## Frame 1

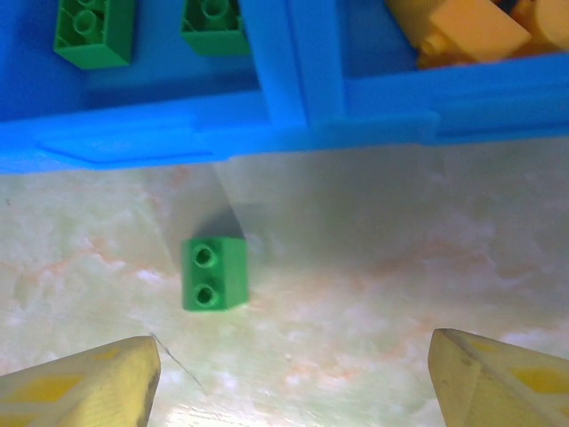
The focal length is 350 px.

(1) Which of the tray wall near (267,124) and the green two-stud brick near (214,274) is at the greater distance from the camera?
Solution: the green two-stud brick
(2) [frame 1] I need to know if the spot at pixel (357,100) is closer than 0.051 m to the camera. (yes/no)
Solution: no
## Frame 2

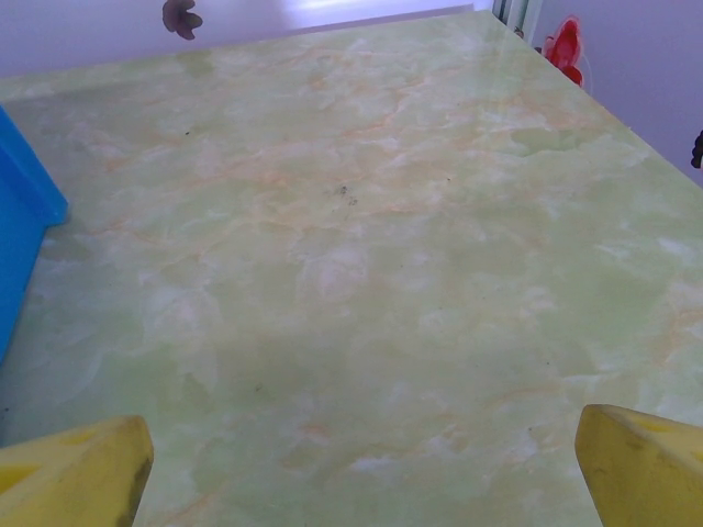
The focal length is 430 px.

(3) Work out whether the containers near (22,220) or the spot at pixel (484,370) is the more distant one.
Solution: the containers near (22,220)
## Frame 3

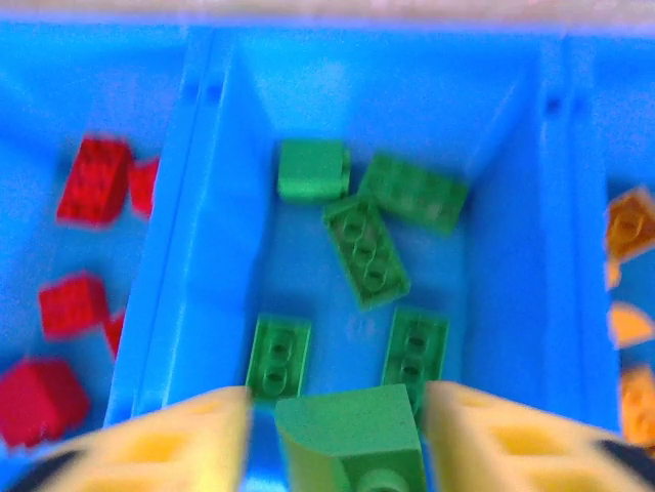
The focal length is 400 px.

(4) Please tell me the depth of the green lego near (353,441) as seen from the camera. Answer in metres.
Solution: 0.083 m
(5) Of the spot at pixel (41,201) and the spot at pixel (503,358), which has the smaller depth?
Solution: the spot at pixel (503,358)
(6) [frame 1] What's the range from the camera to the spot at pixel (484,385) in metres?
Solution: 0.068 m
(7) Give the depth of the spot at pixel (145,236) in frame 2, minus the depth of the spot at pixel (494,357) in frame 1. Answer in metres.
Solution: 0.148 m
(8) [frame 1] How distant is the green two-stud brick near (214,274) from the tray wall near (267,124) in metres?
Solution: 0.066 m
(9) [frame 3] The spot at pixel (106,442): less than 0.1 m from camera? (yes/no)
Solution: yes
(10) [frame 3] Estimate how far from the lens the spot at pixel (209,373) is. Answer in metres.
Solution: 0.180 m
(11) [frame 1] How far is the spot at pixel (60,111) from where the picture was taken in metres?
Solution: 0.186 m
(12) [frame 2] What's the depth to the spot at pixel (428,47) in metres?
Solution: 0.351 m
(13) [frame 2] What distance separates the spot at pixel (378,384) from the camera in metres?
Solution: 0.164 m
